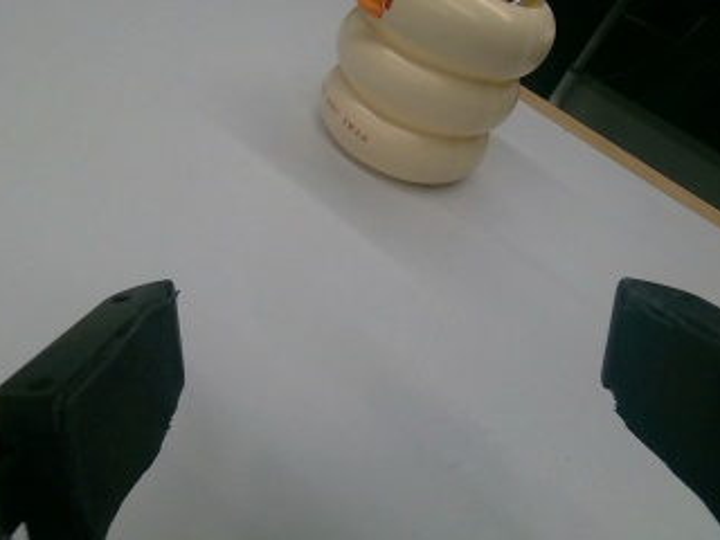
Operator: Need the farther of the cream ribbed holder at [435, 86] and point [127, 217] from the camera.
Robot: The cream ribbed holder at [435, 86]
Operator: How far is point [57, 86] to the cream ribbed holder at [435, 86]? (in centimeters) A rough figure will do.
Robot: 18 cm
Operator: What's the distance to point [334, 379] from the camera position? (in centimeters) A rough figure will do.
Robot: 18 cm
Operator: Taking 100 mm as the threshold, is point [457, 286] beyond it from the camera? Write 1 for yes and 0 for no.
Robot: 1
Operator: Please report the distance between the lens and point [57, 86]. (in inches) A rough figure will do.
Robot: 9 in
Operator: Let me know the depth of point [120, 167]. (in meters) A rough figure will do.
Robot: 0.21 m
